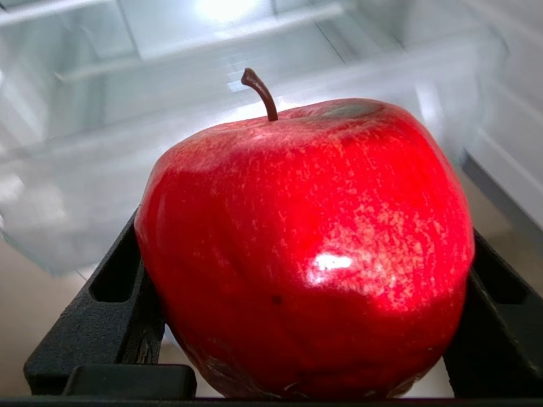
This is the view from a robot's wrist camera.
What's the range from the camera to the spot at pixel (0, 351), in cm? 95.2 centimeters.
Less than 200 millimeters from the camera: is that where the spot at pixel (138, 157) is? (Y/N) N.
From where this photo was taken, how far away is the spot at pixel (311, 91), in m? 0.298 meters.
